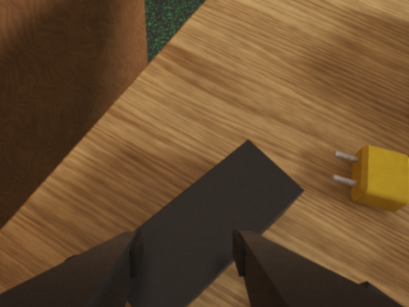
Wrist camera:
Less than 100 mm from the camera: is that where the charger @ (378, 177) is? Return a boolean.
False
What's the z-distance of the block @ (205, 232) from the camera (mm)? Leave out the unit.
180
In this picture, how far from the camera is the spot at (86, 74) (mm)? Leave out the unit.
613
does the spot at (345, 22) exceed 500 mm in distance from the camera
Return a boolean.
False
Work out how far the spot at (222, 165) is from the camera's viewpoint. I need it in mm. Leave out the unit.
200
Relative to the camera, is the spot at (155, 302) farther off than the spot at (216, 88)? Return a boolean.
False
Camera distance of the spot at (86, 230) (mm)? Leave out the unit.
211
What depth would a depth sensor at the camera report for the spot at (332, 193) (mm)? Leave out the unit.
241
